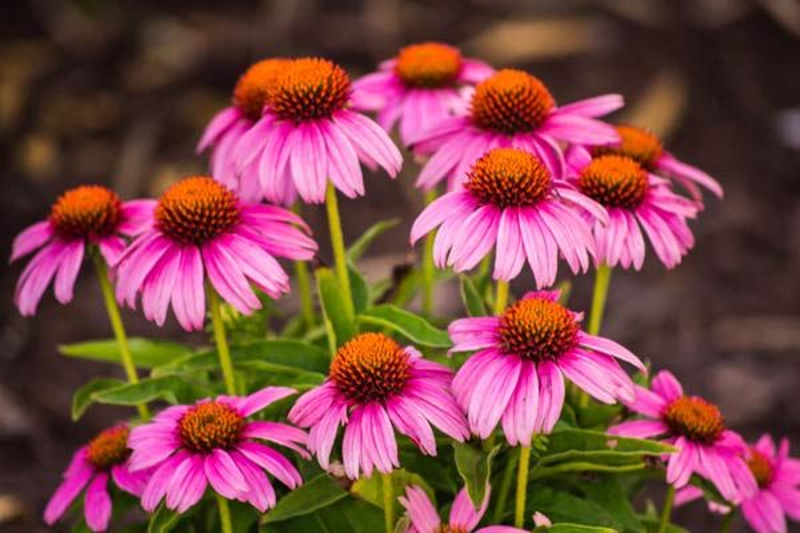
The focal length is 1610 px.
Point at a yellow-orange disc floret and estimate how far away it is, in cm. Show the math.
Location: (511, 103)
Endpoints: (471, 105), (552, 99)
Size in pixels = √((552 - 471)² + (105 - 99)²) = 81 px
Actual size ≈ 3.1 cm
Distance from the camera = focal length × actual size / size in pixels = 1610 × 3.1 / 81 = 61.6 cm
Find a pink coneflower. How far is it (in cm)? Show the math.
Location: (511, 127)
Endpoints: (415, 148), (620, 103)
Size in pixels = √((620 - 415)² + (148 - 103)²) = 210 px
Actual size ≈ 7.9 cm
Distance from the camera = focal length × actual size / size in pixels = 1610 × 7.9 / 210 = 60.6 cm
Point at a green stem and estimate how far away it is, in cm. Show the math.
Location: (118, 328)
Endpoints: (96, 253), (146, 420)
Size in pixels = √((146 - 96)² + (420 - 253)²) = 174 px
Actual size ≈ 6.6 cm
Distance from the camera = focal length × actual size / size in pixels = 1610 × 6.6 / 174 = 61.1 cm
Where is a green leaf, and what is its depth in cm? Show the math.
Location: (256, 353)
Endpoints: (154, 369), (326, 353)
Size in pixels = √((326 - 154)² + (369 - 353)²) = 173 px
Actual size ≈ 6.6 cm
Distance from the camera = focal length × actual size / size in pixels = 1610 × 6.6 / 173 = 61.4 cm
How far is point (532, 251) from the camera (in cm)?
52.9
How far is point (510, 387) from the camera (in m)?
0.516
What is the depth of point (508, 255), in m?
0.528
